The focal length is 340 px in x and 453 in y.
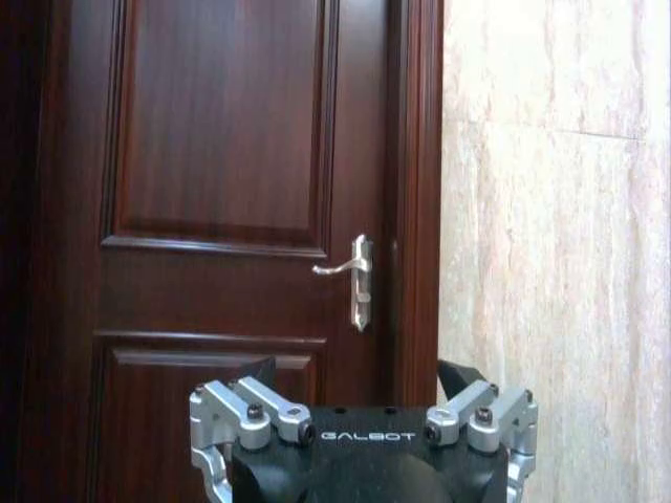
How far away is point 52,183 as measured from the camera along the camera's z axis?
2.130ft

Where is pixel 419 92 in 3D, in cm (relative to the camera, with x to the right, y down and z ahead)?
(14.7, -22.3, 62.9)

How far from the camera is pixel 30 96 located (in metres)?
0.631

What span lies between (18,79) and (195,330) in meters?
0.453

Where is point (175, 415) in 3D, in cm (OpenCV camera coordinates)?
(-31.8, 23.6, 65.5)

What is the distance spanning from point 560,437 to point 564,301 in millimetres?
194

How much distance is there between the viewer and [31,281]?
0.636 m

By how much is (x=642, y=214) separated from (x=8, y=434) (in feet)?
4.047

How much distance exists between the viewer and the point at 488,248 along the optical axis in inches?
25.29

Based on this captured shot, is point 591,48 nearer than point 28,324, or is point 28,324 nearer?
point 28,324

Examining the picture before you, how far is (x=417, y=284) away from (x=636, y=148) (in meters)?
0.512

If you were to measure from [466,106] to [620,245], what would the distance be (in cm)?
37.5

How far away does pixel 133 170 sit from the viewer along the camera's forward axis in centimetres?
66.8

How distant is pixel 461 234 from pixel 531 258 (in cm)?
14.3

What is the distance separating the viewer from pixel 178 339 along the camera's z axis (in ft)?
2.170

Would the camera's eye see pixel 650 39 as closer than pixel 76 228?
No

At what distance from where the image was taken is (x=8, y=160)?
58.5 cm

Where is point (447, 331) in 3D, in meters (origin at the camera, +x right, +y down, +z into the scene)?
(0.197, 0.108, 0.625)

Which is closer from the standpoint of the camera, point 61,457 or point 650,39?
point 61,457

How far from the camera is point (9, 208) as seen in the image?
23.22 inches

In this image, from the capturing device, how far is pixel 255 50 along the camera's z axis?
27.98 inches
